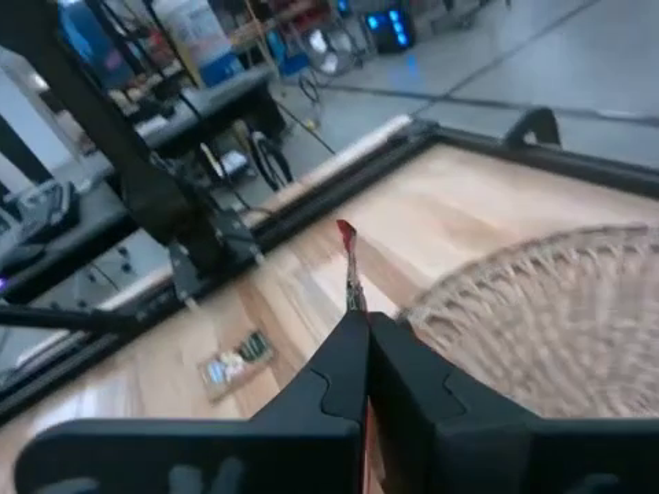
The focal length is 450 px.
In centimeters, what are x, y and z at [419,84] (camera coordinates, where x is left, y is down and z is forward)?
(-73.5, -132.9, 365.6)

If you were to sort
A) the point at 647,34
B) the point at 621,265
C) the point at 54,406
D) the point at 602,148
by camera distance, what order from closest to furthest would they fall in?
the point at 621,265, the point at 54,406, the point at 602,148, the point at 647,34

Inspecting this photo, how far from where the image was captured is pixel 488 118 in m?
2.684

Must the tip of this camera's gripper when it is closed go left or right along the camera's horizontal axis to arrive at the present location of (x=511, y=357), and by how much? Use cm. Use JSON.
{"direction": "right", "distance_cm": 12.0}

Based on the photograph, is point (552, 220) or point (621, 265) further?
point (552, 220)

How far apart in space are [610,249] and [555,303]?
69 mm

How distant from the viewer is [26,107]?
4.034 meters

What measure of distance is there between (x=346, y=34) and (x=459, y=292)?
5134 mm

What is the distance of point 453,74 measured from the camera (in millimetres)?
3479

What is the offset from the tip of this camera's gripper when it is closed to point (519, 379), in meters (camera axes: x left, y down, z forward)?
(-0.119, 0.070, 0.191)

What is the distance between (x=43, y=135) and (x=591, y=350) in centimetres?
493.9

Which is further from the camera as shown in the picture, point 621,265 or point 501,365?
point 621,265

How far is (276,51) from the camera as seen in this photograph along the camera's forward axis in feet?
16.207

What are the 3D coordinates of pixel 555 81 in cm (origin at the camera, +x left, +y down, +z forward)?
(-136.2, -99.7, 269.5)

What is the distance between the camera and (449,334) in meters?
0.360

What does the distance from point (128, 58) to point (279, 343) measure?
0.581 meters

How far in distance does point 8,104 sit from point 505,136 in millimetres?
4780

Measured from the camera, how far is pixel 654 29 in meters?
2.668

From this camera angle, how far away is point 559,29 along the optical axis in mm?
3357

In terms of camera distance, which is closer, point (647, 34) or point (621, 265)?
point (621, 265)

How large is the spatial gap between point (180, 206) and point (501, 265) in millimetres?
365

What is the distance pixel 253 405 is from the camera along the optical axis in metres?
0.396

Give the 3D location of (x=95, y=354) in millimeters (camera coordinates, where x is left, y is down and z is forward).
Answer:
(306, 141, 574)

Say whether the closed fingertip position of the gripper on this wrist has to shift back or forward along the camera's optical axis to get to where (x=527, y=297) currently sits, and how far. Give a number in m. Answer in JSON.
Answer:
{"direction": "forward", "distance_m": 0.243}

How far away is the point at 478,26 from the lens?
426.0 cm

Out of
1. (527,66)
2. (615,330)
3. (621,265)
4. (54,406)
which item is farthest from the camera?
(527,66)

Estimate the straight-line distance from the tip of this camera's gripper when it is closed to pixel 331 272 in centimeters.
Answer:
40.1
